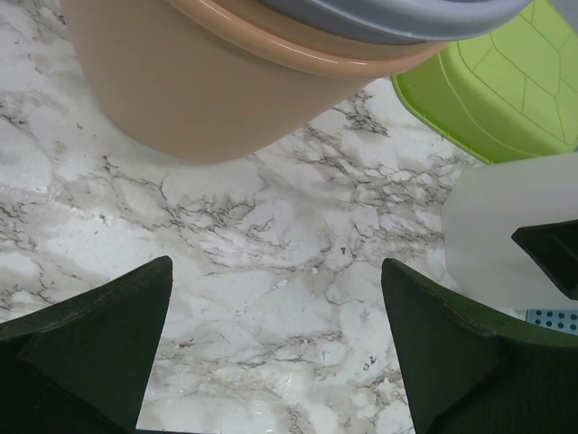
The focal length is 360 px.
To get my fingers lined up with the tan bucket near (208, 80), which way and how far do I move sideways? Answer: left: 3.5 cm
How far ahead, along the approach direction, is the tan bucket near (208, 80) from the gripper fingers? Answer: 8.6 cm
